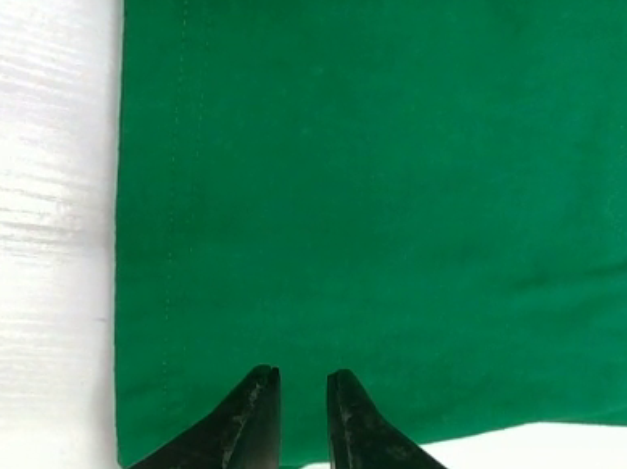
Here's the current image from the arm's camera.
The green cloth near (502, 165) has a depth from the camera of 19 centimeters.
The green cloth lies to the gripper's right.
